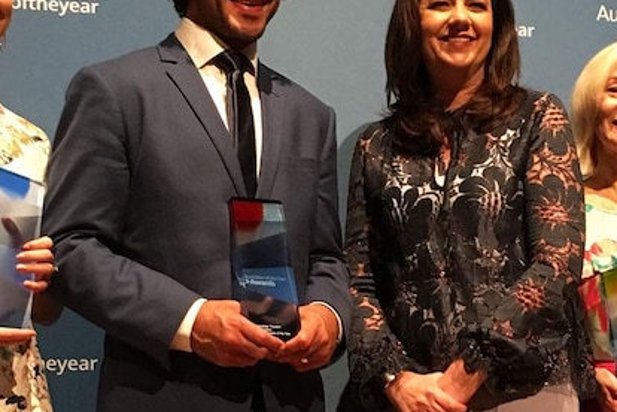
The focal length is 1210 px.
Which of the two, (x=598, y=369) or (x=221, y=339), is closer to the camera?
(x=221, y=339)

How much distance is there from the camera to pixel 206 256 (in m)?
2.33

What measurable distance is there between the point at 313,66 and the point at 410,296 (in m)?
0.95

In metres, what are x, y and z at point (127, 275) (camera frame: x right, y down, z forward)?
(-0.33, 0.13, 2.25)

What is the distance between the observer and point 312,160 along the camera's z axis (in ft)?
8.24

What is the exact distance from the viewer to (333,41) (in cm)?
325

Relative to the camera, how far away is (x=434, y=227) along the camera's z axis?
8.13 feet

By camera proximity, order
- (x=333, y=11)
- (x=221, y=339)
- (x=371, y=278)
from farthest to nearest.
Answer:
(x=333, y=11) > (x=371, y=278) > (x=221, y=339)

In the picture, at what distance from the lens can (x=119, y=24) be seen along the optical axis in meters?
3.18

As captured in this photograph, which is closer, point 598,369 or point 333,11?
point 598,369

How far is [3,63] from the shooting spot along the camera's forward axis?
313cm

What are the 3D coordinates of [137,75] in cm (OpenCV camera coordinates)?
(-33, -25, 242)

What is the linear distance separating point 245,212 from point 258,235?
0.16 ft

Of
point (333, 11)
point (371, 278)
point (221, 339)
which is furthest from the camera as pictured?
point (333, 11)

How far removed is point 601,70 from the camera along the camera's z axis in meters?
2.92

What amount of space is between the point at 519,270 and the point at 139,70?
859 mm

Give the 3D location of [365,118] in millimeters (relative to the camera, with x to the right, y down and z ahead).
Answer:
(155, -232, 3249)

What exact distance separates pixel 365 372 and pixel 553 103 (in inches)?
27.6

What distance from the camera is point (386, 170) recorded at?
8.45 feet

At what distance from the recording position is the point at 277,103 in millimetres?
2518

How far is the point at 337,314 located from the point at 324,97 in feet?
3.19

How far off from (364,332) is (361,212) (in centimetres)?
29
